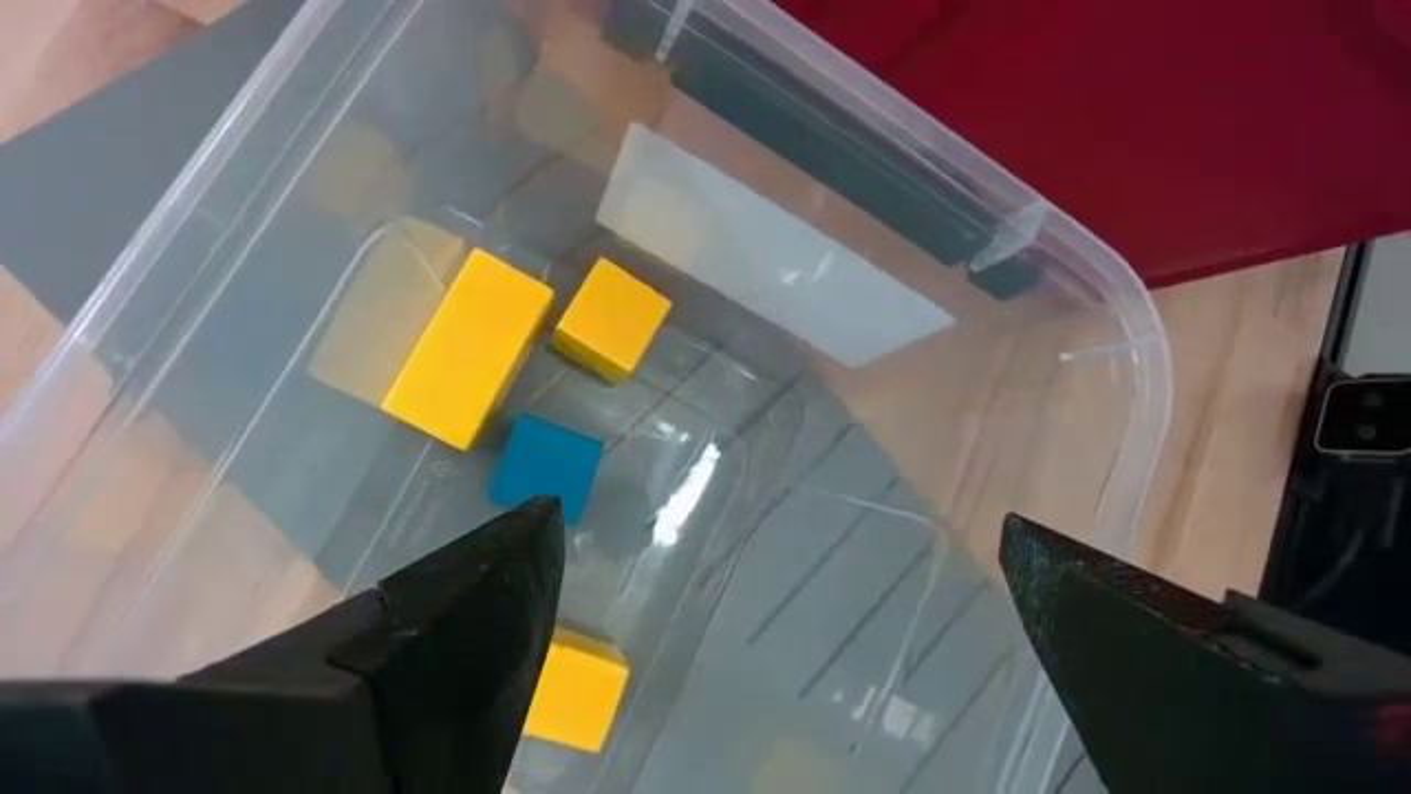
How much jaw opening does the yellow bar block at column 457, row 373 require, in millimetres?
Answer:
The yellow bar block at column 457, row 373: about 31 mm.
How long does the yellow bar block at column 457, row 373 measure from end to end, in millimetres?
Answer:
Around 60 mm long.
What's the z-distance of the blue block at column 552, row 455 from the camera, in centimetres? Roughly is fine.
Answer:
Around 25 cm.
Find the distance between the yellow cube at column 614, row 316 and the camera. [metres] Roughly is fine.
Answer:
Approximately 0.25 m.
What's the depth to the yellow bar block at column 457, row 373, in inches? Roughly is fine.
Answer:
I'd say 9 in.
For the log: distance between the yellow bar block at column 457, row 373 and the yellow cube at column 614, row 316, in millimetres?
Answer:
Roughly 55 mm in a straight line.
